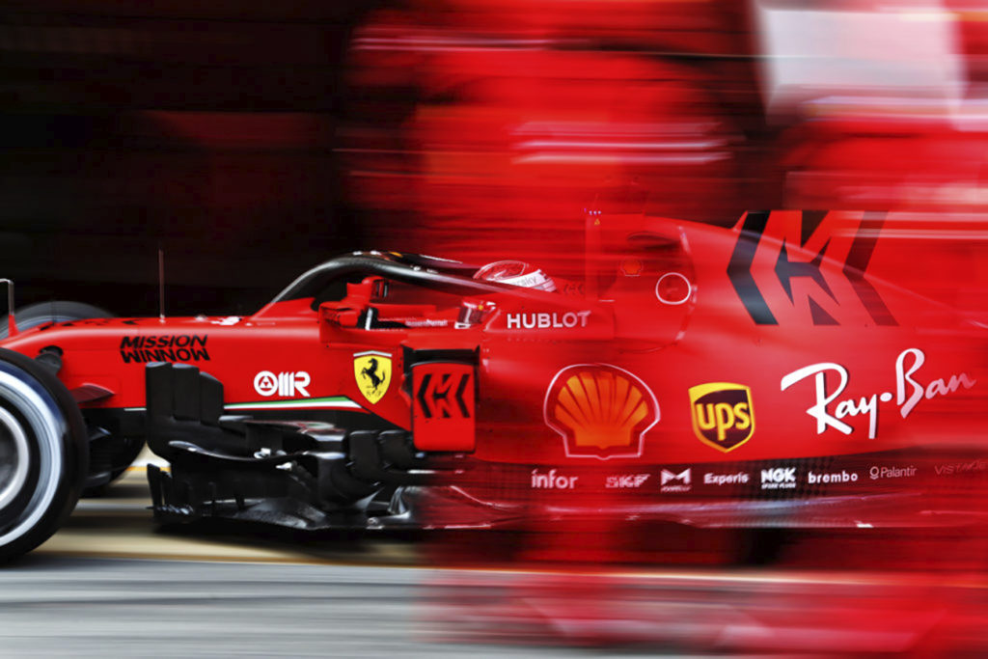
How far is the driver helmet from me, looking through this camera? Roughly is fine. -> 16 ft
